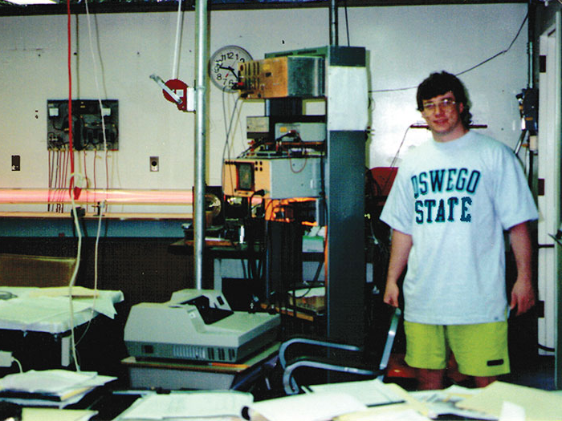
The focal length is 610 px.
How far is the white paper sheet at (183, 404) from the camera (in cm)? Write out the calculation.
Edge pixels: (129, 406), (249, 405)
True span: about 31.0 cm
Span in pixels = sqrt((249 - 129)^2 + (406 - 405)^2) = 120 px
Distance = focal length * true span / span in pixels = 610 * 31.0 / 120 = 157.6 cm
